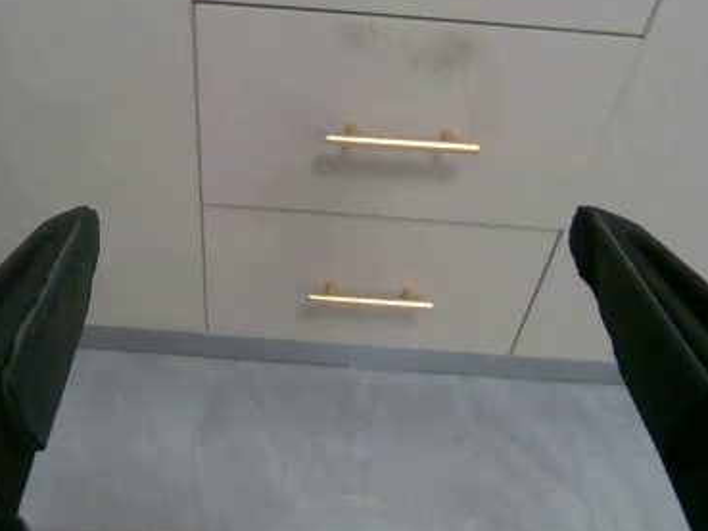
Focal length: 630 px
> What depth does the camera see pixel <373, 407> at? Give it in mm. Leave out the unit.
856
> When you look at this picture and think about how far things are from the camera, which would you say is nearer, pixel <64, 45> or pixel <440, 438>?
pixel <64, 45>
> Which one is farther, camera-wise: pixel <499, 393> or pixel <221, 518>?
pixel <499, 393>
